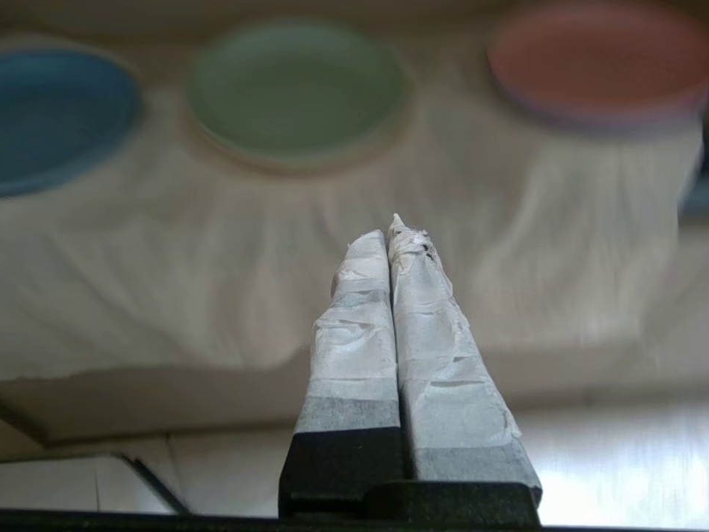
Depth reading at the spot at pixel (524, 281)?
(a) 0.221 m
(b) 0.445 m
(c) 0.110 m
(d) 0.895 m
b
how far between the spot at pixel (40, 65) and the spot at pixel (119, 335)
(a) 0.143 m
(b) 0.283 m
b
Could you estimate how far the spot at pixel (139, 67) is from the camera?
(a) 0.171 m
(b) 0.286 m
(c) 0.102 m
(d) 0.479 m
d
